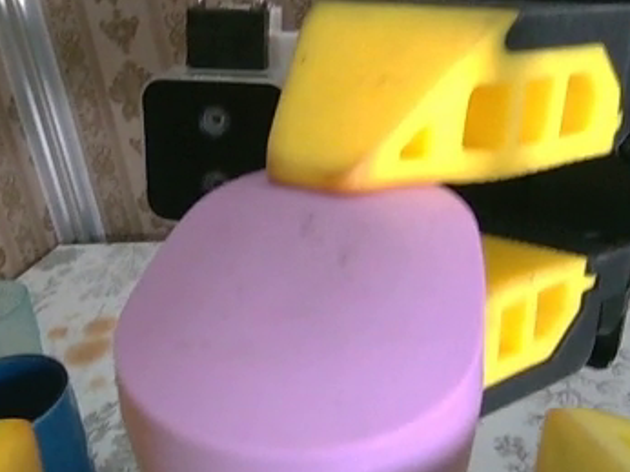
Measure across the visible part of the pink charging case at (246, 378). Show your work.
Actual size ≈ 3.5 cm
Endpoints: (118, 368), (479, 397)
Apparent size = √((479 − 118)² + (397 − 368)²) = 362 px
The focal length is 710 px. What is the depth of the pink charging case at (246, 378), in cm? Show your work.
Distance from the camera = focal length × actual size ÷ apparent size = 710 × 3.5 ÷ 362 = 6.9 cm
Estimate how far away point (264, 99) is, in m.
0.187
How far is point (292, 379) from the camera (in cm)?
6.5
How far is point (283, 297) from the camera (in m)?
0.074
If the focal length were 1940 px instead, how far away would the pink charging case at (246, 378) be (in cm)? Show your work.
Distance from the camera = focal length × actual size ÷ apparent size = 1940 × 3.5 ÷ 362 = 18.8 cm
